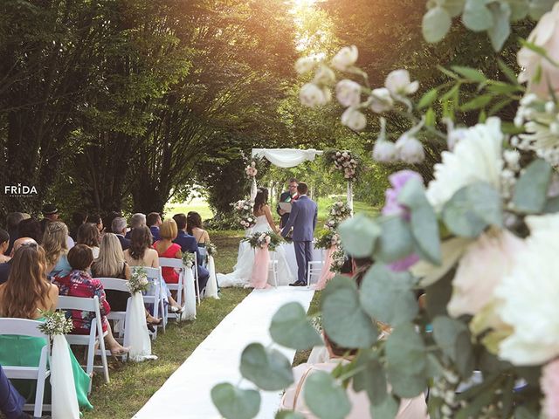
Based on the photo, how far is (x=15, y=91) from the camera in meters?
15.0

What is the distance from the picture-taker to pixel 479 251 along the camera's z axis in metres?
0.67

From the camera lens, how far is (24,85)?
49.3 ft

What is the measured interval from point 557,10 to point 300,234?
14.3 metres

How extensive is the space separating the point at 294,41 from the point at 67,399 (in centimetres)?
2082

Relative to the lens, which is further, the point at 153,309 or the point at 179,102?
the point at 179,102

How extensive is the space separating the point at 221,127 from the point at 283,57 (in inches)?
124

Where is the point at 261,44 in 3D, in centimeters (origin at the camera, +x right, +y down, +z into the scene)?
(-58, -538, 2408)

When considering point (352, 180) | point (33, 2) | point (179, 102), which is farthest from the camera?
point (179, 102)

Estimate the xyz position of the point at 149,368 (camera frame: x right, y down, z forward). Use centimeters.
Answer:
(-147, 180, 837)

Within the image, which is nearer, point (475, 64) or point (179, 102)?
point (475, 64)

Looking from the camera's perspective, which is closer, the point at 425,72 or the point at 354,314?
the point at 354,314

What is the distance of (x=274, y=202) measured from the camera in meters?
46.9

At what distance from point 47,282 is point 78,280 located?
925 mm

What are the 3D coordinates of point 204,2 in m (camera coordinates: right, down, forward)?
(-1.83, -5.09, 18.17)

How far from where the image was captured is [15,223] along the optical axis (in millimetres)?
10234

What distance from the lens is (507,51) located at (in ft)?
29.4

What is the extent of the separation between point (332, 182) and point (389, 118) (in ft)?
82.0

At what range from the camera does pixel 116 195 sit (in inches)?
862

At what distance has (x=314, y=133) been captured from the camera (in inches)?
1087

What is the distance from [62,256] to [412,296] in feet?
25.7

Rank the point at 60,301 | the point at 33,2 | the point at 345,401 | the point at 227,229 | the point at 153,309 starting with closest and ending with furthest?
the point at 345,401, the point at 60,301, the point at 153,309, the point at 33,2, the point at 227,229

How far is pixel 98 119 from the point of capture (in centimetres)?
1596
